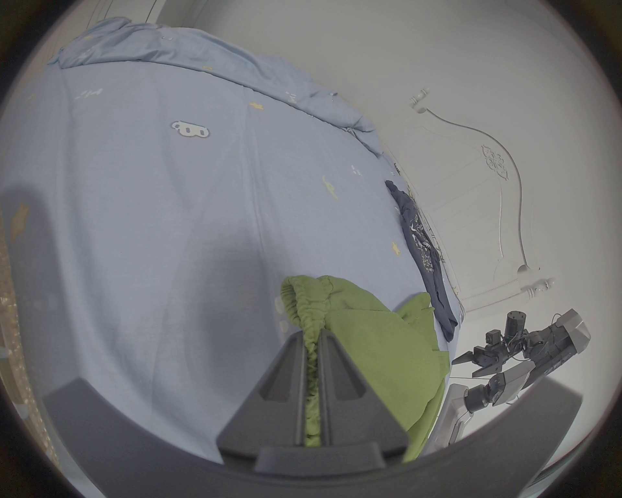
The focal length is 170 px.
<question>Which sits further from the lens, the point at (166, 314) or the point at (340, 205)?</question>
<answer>The point at (340, 205)</answer>
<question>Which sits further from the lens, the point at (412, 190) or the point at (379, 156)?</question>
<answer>The point at (412, 190)</answer>
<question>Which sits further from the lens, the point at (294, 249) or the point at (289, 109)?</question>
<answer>The point at (289, 109)</answer>
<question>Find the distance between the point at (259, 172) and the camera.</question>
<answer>Approx. 20.5 centimetres</answer>
